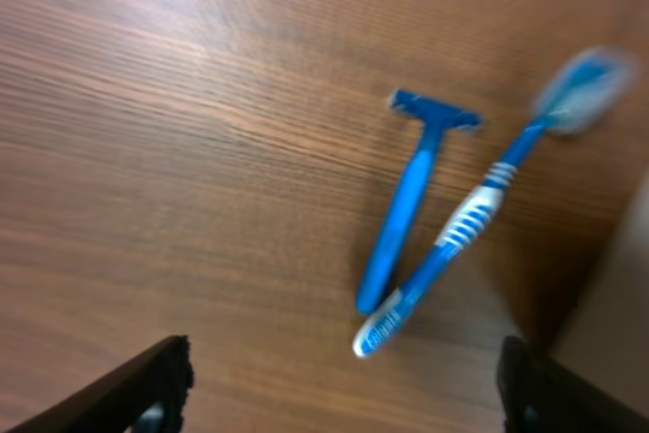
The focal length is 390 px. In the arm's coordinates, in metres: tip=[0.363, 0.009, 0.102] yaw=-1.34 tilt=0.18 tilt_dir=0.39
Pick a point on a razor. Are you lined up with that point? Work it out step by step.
Razor: pixel (412, 205)
Where the gripper would land: (352, 223)
Offset right in the image ≈ 0.029 m
Offset up in the image ≈ 0.014 m
Image right, in the arm's axes = (cos(yaw), sin(yaw)) = (cos(-1.34), sin(-1.34)) = (0.229, -0.973)
Image up, in the arm's axes = (-sin(yaw), cos(yaw)) = (0.973, 0.229)
Move = offset right · image right + offset up · image up = 0.029 · (0.229, -0.973) + 0.014 · (0.973, 0.229) = (0.020, -0.025) m
Target = tip + move = (0.363, 0.009) + (0.020, -0.025) = (0.383, -0.016) m
Distance to move = √(0.020² + (-0.025)²) = 0.032 m
Lined up (within 0.02 m)? 0.032 ≥ 0.02, so no
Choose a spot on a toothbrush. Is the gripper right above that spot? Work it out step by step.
Toothbrush: pixel (472, 223)
Where the gripper would land: (352, 223)
Offset right in the image ≈ 0.058 m
Offset up in the image ≈ 0.006 m
Image right, in the arm's axes = (cos(yaw), sin(yaw)) = (cos(-1.34), sin(-1.34)) = (0.229, -0.973)
Image up, in the arm's axes = (-sin(yaw), cos(yaw)) = (0.973, 0.229)
Move = offset right · image right + offset up · image up = 0.058 · (0.229, -0.973) + 0.006 · (0.973, 0.229) = (0.019, -0.055) m
Target = tip + move = (0.363, 0.009) + (0.019, -0.055) = (0.382, -0.046) m
Distance to move = √(0.019² + (-0.055)²) = 0.058 m
Lined up (within 0.02 m)? 0.058 ≥ 0.02, so no
